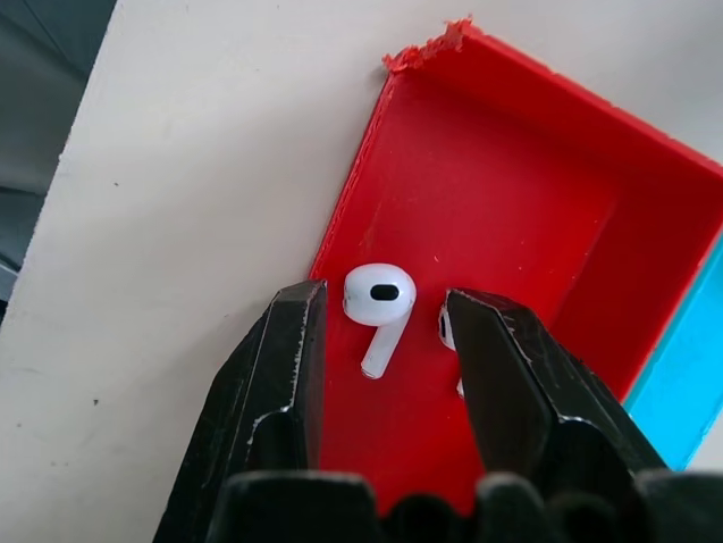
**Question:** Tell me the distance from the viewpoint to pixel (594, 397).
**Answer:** 7 centimeters.

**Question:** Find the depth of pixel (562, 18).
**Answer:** 11 centimeters.

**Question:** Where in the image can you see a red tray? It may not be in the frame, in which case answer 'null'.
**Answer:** (511, 215)

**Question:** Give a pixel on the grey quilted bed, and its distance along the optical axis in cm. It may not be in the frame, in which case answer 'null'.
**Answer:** null

